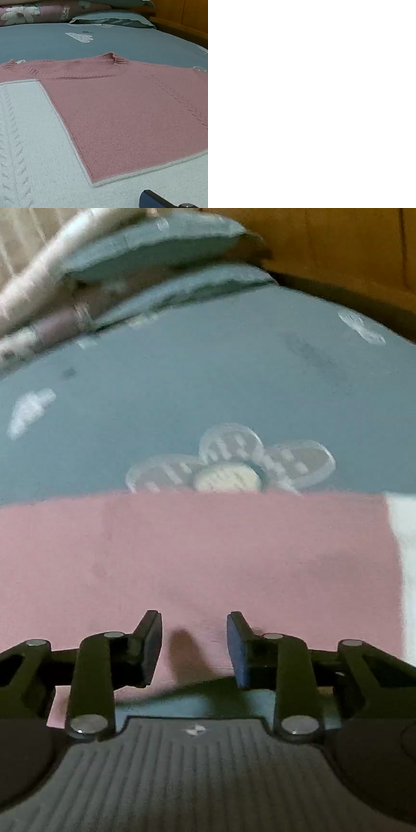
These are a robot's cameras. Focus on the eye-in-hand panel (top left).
- What distance is pixel (102,67) from the camera at, in inches? Leave out the unit.
= 15.2
- Measured from the camera, is pixel (147,1) farther than pixel (142,42)?
= yes
- Is the distance from the camera to pixel (70,200) smaller than the distance from the camera to pixel (17,151)?
= yes
- 5 in — is pixel (144,137) closer than that to the camera?
= no
- What is the Euclidean distance between pixel (147,1) and pixel (17,151), in inches? Leave out the unit.
= 42.5
- What depth would a depth sensor at the camera report for pixel (122,86), in inches? Leave out the unit.
= 12.6
